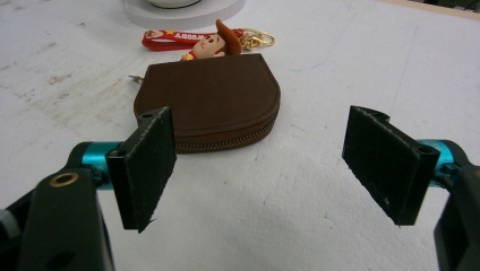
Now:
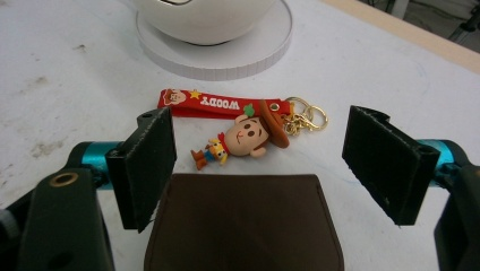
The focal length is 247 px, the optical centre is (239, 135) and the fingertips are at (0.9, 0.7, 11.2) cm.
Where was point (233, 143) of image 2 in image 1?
[199, 50]
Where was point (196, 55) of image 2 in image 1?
[171, 14]
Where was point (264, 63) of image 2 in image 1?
[223, 13]
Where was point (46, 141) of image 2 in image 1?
[59, 75]
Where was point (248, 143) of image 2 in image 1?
[210, 48]
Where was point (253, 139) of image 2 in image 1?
[213, 44]
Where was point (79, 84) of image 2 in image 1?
[82, 43]
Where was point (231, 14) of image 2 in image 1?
out of view
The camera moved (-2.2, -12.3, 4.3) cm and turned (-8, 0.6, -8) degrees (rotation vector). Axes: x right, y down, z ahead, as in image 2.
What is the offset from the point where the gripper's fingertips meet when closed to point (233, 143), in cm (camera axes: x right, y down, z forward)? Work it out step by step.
Same point in image 1: (199, 50)
Lens distortion: small
Corrected for the turn = (199, 50) rotated by (8, -0.6, 8) degrees = (209, 4)
Parallax in y = 4 - 143 = -139 px
Pixels from centre = 4 - 135 = -131 px
Depth = (focal length * move down - pixels from centre * move ahead) / parallax = (247 * (-12.3) - (-131) * 4.3) / (-139) = (-3038.1 - (-563.3)) / (-139) = -2474.8 / (-139) = 17.8 cm
Right of the camera = (x - centre x) * depth / focal length = (233 - 239) * 17.8 / 247 = -0.4 cm
Down from the camera = (y - centre y) * depth / focal length = (143 - 135) * 17.8 / 247 = 0.6 cm
From the fingertips = (right, down, depth) - fingertips = (-0.4, 0.6, 17.8) - (0.9, 0.7, 11.2) = (-1.3, -0.1, 6.6) cm
Between the fingers? no
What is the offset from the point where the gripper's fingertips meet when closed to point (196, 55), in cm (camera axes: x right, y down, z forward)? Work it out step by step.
Same point in image 1: (171, 14)
Lens distortion: small
Corrected for the turn = (171, 14) rotated by (8, -0.6, 8) degrees = (184, -42)
Parallax in y = -42 - 55 = -97 px
Pixels from centre = -42 - 135 = -177 px
Depth = (focal length * move down - pixels from centre * move ahead) / parallax = (247 * (-12.3) - (-177) * 4.3) / (-97) = (-3038.1 - (-761.1)) / (-97) = -2277 / (-97) = 23.5 cm
Right of the camera = (x - centre x) * depth / focal length = (196 - 239) * 23.5 / 247 = -4.1 cm
Down from the camera = (y - centre y) * depth / focal length = (55 - 135) * 23.5 / 247 = -7.6 cm
From the fingertips = (right, down, depth) - fingertips = (-4.1, -7.6, 23.5) - (0.9, 0.7, 11.2) = (-5.0, -8.3, 12.3) cm
Between the fingers? no
